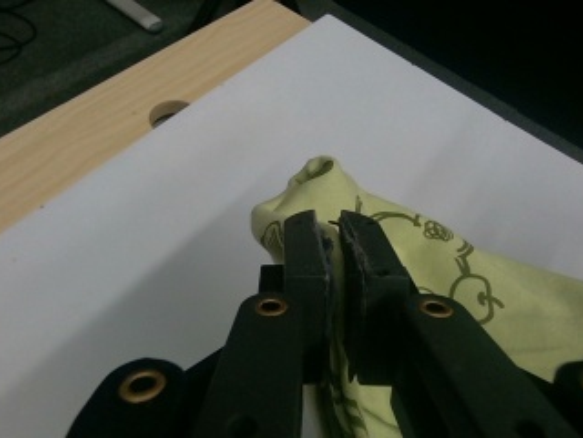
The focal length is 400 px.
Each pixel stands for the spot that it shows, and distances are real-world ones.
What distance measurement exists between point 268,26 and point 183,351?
0.406 meters

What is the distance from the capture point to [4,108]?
1.154 meters

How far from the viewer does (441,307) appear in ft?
0.242

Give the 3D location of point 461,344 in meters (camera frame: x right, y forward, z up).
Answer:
(0.027, 0.062, -0.020)

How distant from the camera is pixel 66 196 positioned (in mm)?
305

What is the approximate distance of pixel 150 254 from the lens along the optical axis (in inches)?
11.50

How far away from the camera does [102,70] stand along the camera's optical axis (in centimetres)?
130.0

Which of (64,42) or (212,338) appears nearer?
(212,338)

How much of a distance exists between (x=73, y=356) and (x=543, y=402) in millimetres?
269

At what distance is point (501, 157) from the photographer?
411mm

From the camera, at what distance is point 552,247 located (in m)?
0.360

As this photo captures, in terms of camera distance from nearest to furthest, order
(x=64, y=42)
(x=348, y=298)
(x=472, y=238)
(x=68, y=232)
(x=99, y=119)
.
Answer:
(x=348, y=298), (x=68, y=232), (x=472, y=238), (x=99, y=119), (x=64, y=42)

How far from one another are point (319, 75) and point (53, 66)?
3.957 feet

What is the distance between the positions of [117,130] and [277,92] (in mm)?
160

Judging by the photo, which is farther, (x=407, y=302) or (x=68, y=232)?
(x=68, y=232)

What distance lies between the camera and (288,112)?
393 millimetres

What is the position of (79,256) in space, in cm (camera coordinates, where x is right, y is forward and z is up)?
(-15.2, 28.3, -2.7)

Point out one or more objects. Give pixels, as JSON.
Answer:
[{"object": "cloth", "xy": [509, 302]}]
